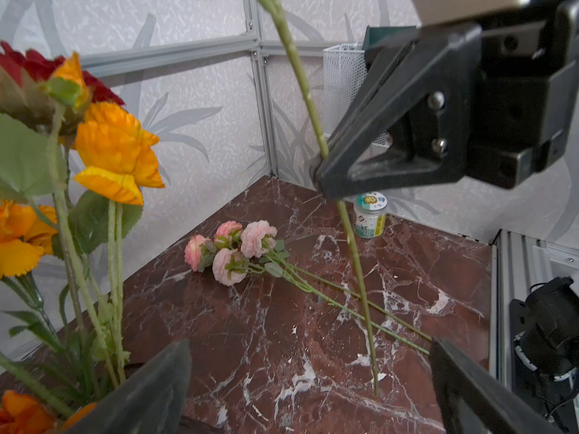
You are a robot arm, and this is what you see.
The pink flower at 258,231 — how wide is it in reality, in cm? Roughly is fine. Something like 7cm.
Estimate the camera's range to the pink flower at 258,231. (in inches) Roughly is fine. I'd estimate 20in.
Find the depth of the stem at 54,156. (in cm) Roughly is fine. About 17cm from the camera.
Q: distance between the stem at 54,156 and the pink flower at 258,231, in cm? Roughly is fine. About 35cm, straight-line.
